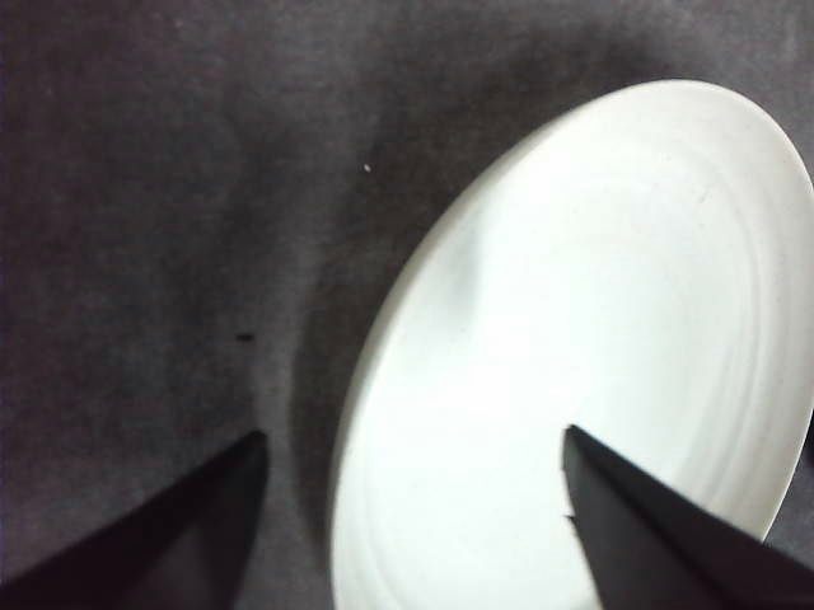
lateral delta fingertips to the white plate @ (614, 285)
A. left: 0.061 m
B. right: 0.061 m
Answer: B
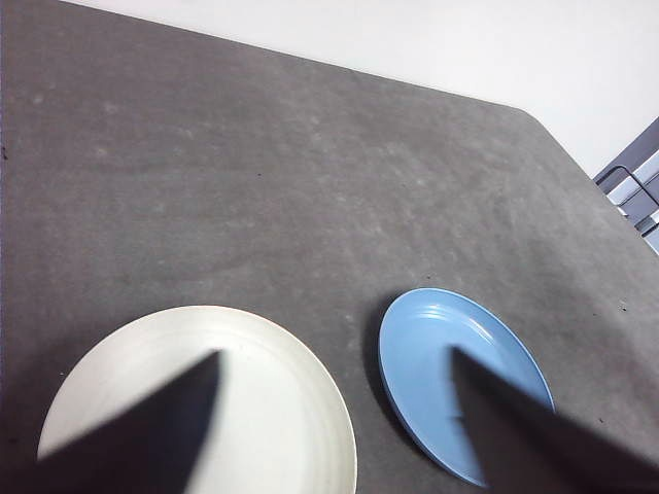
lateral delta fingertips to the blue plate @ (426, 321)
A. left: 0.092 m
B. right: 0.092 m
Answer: B
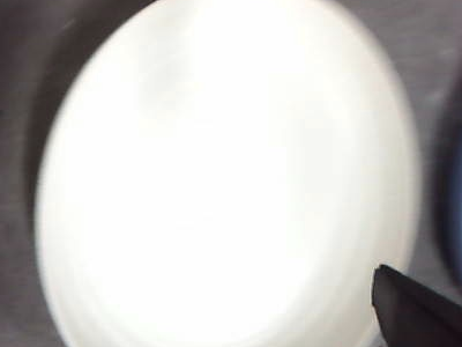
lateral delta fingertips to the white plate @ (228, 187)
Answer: Right: 0.020 m
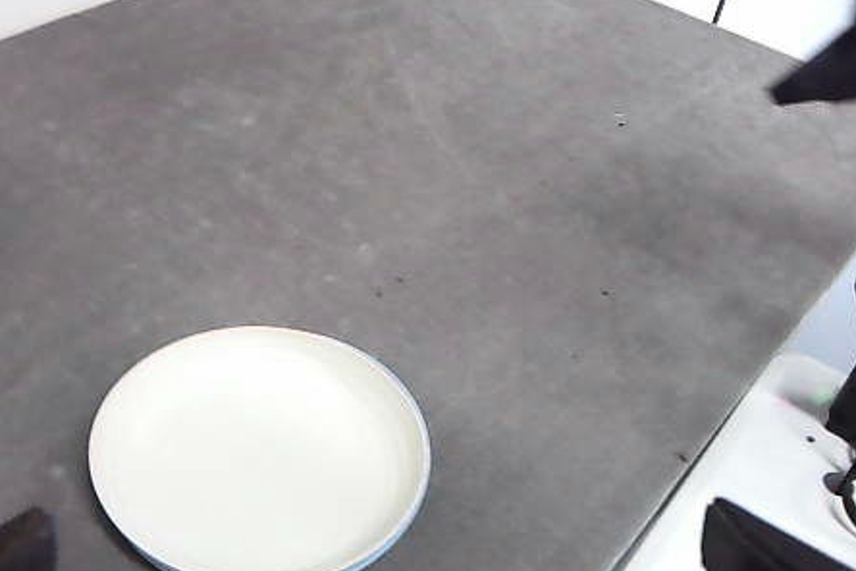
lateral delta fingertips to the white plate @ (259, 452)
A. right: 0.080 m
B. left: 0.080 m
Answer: B
